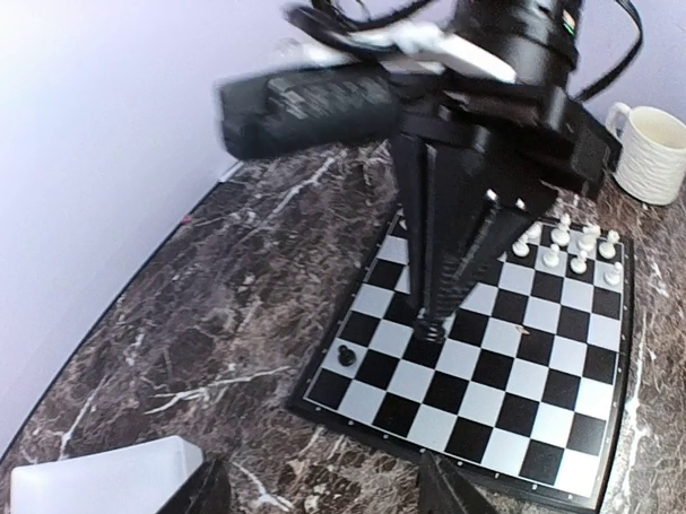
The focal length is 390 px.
Measured at the fingertips, my distance to the pawn located at (579, 266) is 34.3 cm.
From the viewpoint of this photo, the white chessmen located at (607, 249) is 31.3 cm away.
To bring the tool in line with the white chessmen located at (607, 249), nudge it right.
